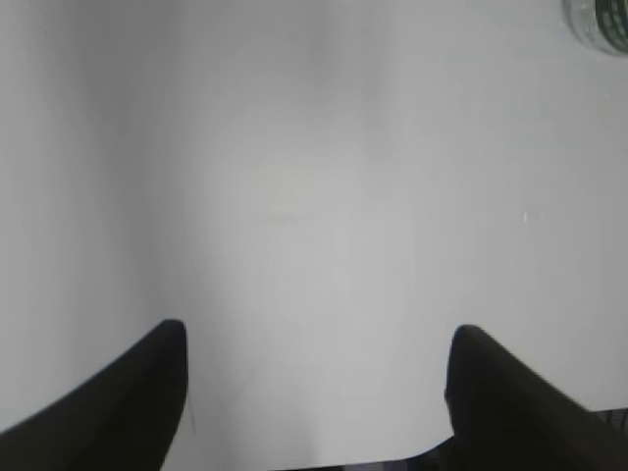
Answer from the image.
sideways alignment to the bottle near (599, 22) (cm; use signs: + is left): -13.5
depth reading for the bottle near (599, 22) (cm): 23.6
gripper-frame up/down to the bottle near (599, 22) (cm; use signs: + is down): -8.1
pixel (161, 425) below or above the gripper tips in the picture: below
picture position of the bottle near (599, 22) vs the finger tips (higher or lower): higher
